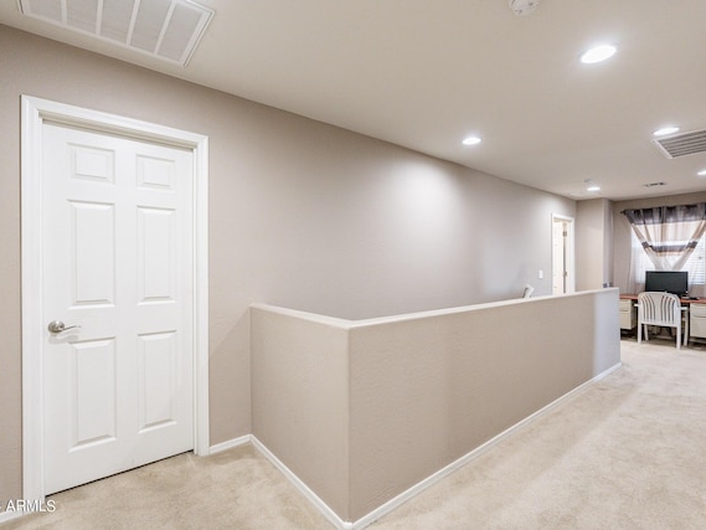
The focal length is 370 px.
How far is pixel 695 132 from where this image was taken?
3.11 m

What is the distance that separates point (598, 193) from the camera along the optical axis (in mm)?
5704

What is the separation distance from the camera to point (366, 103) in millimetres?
2680

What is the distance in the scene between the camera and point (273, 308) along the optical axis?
236 centimetres

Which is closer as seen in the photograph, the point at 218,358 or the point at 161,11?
the point at 161,11

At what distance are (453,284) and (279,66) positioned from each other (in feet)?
9.29

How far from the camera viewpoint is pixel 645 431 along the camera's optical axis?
2.64m

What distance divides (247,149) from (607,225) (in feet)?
20.7

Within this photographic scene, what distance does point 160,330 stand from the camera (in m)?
2.33

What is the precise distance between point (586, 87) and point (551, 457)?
7.90 ft

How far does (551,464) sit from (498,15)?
8.20ft

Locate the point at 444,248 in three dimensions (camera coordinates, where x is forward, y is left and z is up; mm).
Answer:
(4026, -1018, 178)

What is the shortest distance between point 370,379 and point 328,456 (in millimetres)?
447

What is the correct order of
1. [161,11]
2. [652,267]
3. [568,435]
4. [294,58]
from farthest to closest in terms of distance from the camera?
[652,267] > [568,435] > [294,58] > [161,11]

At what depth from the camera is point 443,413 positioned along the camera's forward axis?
2099 mm

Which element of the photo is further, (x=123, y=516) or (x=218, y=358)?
(x=218, y=358)

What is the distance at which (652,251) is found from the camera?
605 cm

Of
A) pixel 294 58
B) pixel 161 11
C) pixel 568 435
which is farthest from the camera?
pixel 568 435

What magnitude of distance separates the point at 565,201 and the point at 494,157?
9.71 feet

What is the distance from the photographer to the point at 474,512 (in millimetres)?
1798

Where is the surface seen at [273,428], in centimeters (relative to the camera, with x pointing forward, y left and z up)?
(229, 49, -102)

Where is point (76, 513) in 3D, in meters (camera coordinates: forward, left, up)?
(1.86, 1.37, -1.23)
